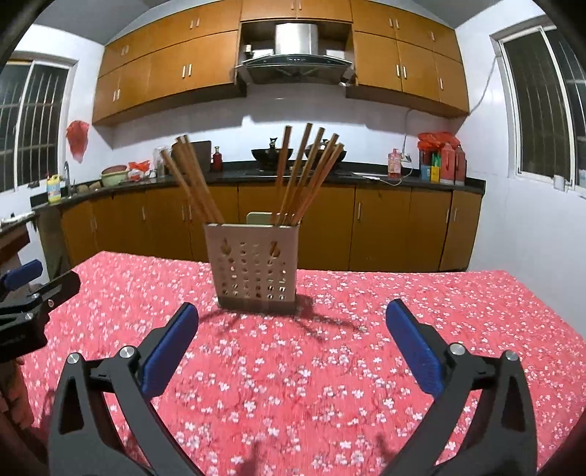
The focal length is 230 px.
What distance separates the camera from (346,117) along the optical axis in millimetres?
1742

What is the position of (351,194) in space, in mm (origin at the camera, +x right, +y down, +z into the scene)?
(374, -277, 1398)

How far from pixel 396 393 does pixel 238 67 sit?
187.8cm

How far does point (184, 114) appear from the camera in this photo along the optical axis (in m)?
1.738

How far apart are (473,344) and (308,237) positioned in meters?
1.289

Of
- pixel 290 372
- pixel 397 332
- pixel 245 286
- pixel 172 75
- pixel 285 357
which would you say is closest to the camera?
pixel 397 332

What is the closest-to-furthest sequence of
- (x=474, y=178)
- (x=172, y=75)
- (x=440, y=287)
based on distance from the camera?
(x=440, y=287)
(x=172, y=75)
(x=474, y=178)

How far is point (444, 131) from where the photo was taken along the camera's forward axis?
1710mm

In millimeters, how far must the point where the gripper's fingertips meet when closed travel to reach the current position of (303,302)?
250

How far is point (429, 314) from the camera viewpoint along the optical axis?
31.9cm

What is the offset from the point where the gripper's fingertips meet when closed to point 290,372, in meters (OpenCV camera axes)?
(-0.004, 0.118, 0.099)

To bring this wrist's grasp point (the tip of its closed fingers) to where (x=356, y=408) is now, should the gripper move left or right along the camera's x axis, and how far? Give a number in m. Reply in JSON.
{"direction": "right", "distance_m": 0.064}

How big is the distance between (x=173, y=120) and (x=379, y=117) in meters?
1.937

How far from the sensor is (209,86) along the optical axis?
1353 millimetres

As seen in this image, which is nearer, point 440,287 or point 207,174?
point 440,287

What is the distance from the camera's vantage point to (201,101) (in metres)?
1.674

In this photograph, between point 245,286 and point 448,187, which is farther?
point 448,187

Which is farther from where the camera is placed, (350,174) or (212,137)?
(212,137)

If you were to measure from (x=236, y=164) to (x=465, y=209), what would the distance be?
1.961 meters

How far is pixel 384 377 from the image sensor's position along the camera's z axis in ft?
0.693

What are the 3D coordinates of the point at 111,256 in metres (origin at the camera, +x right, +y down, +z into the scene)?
(-0.511, 0.053, 0.484)

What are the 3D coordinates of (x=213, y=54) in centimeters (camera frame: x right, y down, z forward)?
(-61.7, -142.8, 124.7)

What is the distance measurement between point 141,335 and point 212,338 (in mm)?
114

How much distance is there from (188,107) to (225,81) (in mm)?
622

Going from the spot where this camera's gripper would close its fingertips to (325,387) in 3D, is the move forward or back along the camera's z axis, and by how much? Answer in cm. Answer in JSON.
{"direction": "forward", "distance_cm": 7.7}

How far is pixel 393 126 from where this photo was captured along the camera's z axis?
1742 mm

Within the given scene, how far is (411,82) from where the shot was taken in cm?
128.7
